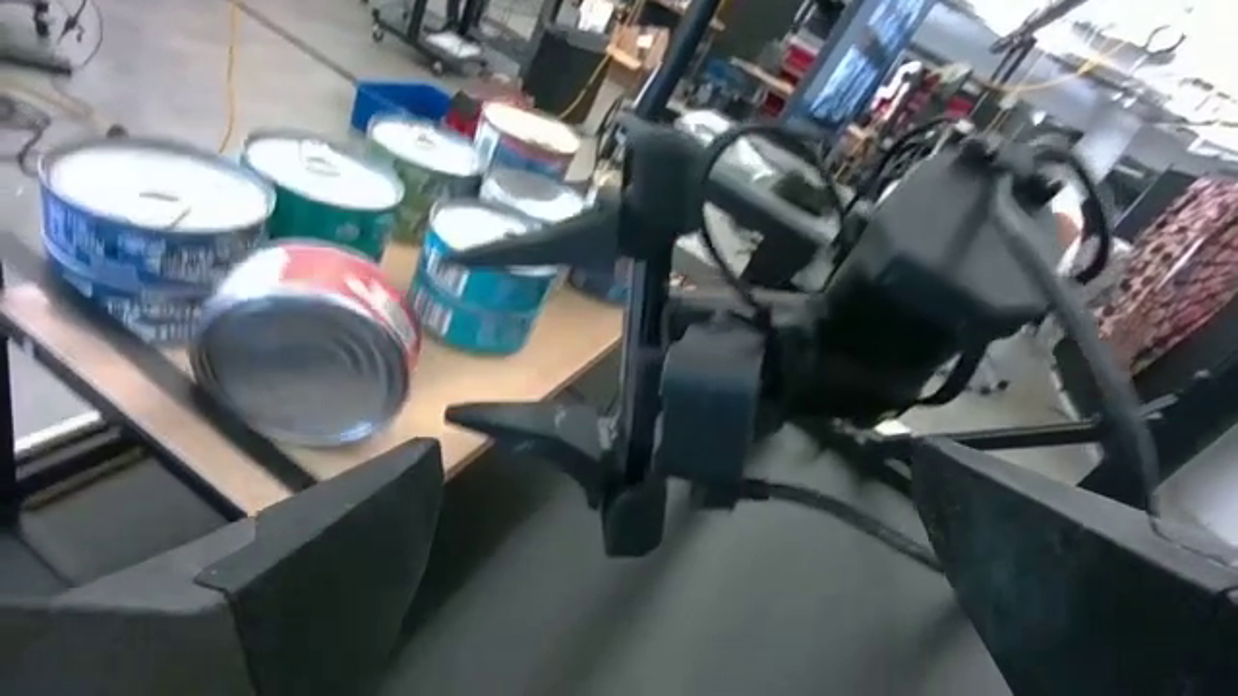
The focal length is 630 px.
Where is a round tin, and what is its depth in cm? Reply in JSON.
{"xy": [306, 341], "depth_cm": 25.1}
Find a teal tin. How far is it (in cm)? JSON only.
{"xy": [337, 190], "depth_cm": 34.1}
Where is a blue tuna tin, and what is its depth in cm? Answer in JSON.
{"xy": [157, 211], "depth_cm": 26.3}
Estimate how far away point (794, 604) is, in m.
0.56
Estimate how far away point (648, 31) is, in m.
4.81
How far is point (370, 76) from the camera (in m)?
3.46
